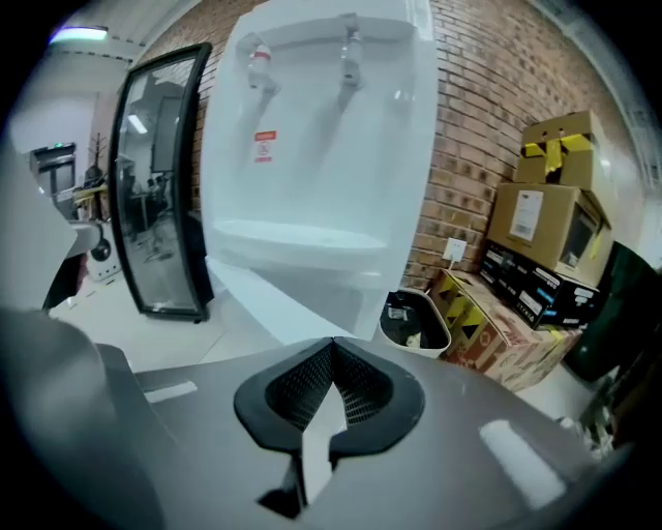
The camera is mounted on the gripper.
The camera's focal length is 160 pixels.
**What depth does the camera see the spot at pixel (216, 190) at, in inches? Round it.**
~7 inches.

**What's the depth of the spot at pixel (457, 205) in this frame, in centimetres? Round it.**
~48 centimetres.

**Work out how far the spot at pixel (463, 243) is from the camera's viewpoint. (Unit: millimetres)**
~526 millimetres.

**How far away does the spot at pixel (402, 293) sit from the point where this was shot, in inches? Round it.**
~21 inches.

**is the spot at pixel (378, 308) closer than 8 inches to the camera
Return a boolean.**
False

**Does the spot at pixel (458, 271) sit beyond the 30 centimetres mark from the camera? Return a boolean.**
True

